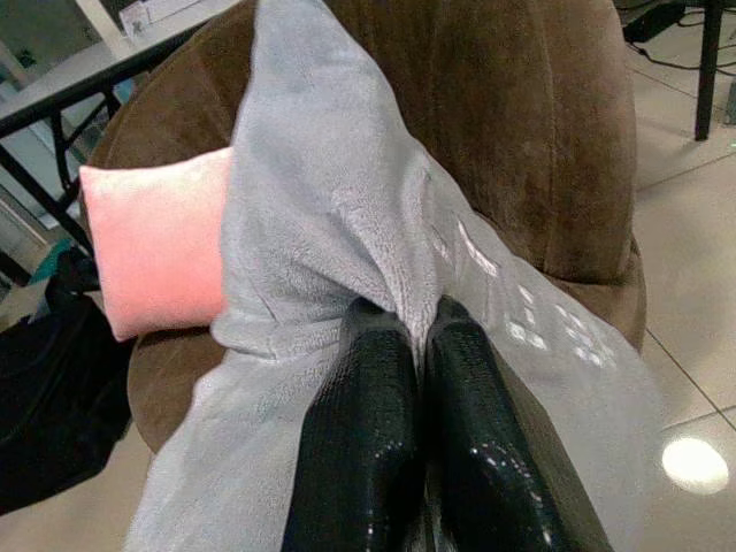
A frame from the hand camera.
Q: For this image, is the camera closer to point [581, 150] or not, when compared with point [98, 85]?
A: Yep.
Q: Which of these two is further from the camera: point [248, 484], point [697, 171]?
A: point [697, 171]
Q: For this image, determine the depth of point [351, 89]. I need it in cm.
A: 12.9
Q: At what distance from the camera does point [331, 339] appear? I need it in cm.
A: 10.9
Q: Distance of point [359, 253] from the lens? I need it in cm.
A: 9.7
